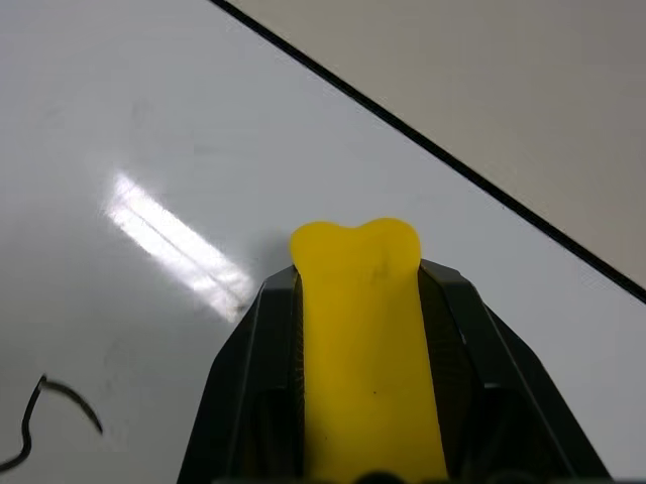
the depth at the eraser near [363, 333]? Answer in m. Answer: Approximately 0.087 m.
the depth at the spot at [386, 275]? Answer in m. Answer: The camera is 0.093 m from the spot at [386, 275].
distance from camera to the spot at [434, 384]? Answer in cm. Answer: Roughly 8.0 cm.
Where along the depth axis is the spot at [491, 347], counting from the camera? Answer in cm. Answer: The camera is 6.6 cm from the spot at [491, 347].
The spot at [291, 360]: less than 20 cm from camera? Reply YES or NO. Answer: YES
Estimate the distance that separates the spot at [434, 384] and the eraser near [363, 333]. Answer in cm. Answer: Around 1.8 cm.
